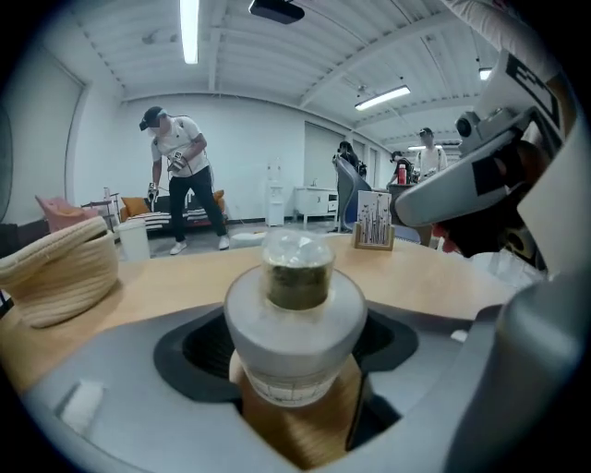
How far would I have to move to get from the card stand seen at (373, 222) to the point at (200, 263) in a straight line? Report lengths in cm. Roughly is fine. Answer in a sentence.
The distance of the card stand seen at (373, 222) from the point at (200, 263) is about 40 centimeters.
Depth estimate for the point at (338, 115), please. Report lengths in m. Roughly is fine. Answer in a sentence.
The point at (338, 115) is at a depth of 3.11 meters.
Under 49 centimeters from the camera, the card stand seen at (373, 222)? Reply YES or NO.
YES
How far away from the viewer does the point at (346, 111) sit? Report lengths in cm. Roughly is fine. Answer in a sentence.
The estimated depth of the point at (346, 111) from the camera is 287 centimeters.
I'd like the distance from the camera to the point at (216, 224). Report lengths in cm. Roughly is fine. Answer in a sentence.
The distance between the lens and the point at (216, 224) is 146 centimeters.
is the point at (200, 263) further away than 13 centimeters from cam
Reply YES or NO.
YES
